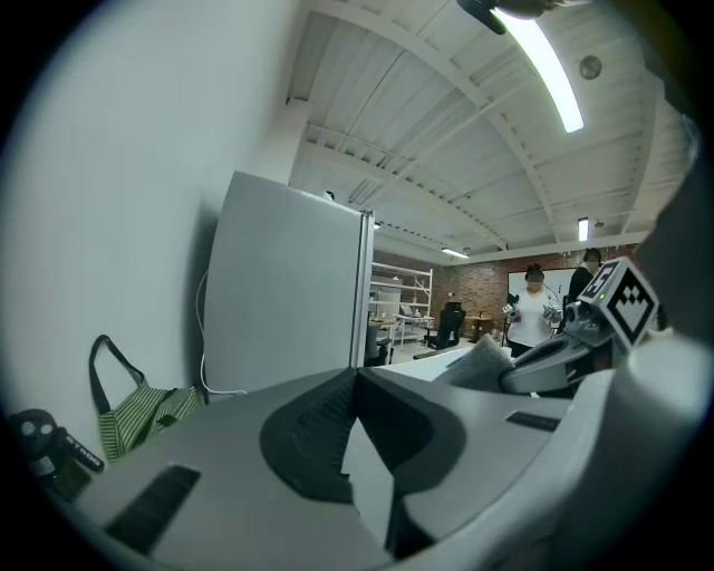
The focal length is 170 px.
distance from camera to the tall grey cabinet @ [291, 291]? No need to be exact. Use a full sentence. The camera depth at the tall grey cabinet @ [291, 291] is 0.51 metres.
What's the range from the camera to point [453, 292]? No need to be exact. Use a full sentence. The camera depth at point [453, 292] is 4.77 metres.
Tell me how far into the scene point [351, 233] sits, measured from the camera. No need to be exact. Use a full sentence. From the lens, point [351, 233] is about 0.64 metres away.
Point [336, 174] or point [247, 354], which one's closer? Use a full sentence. Comparing how far point [247, 354] and point [336, 174] are from the camera, the nearer is point [247, 354].
